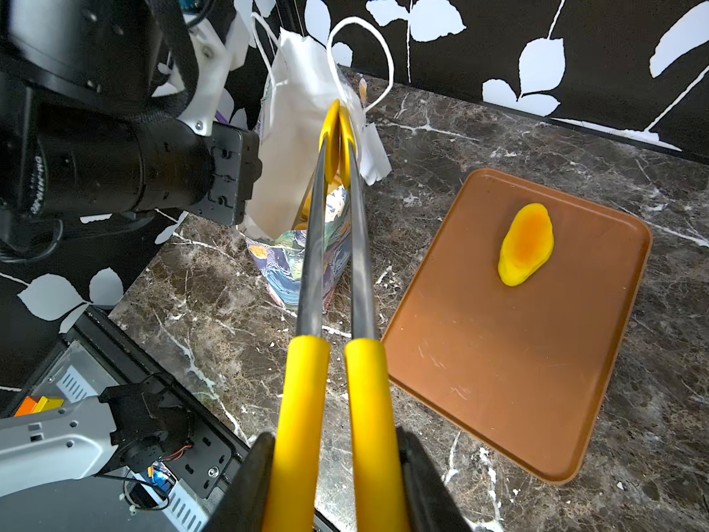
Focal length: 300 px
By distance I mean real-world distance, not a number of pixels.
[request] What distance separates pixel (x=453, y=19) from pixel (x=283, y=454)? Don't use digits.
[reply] Sixty-nine centimetres
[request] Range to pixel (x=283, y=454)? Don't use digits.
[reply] Seven centimetres
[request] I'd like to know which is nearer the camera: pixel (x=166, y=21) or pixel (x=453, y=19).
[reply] Pixel (x=166, y=21)
